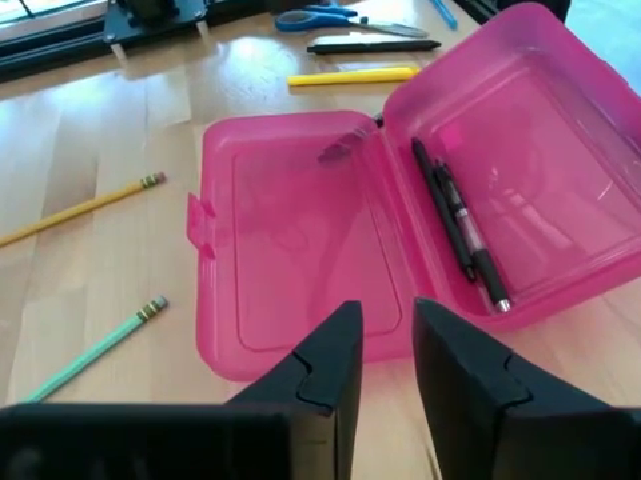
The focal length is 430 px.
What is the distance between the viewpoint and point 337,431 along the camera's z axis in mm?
61

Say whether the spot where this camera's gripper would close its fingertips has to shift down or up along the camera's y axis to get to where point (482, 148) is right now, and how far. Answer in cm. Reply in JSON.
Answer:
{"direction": "up", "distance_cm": 8.9}

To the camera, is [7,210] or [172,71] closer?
[7,210]

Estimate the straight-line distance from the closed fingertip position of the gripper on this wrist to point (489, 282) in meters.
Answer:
0.17

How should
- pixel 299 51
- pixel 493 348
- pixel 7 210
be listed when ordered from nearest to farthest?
pixel 493 348, pixel 7 210, pixel 299 51

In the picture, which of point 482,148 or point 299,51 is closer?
point 482,148

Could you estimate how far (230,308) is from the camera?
299 mm

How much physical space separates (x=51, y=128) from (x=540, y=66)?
1.609 feet

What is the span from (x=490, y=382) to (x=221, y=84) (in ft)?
1.60

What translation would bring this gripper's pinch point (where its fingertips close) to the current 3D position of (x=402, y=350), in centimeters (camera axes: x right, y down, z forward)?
(3.4, 4.7, 15.1)

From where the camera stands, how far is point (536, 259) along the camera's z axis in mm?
256

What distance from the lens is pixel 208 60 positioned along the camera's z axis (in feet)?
1.73

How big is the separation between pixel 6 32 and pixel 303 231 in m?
0.60

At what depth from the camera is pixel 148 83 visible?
20.29 inches

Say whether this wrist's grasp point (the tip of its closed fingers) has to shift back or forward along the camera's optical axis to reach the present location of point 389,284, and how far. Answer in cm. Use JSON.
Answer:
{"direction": "forward", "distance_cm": 18.2}

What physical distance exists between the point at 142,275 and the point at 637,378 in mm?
331

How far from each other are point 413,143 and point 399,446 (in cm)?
23.7

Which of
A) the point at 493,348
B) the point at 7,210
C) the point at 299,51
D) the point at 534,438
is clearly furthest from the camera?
the point at 299,51

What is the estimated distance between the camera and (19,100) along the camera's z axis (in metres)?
0.54

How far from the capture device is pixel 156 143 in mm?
438

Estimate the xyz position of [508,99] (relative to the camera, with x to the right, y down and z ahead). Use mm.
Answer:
(142, -106, 318)

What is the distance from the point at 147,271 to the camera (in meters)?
0.34

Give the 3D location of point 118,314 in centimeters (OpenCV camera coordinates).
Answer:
(-14.4, 5.3, 31.4)

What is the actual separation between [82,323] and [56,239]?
0.10m

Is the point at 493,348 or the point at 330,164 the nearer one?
the point at 493,348

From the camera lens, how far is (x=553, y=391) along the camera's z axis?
0.193 ft

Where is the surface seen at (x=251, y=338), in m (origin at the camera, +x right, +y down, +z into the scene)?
(-0.044, 0.064, 0.282)
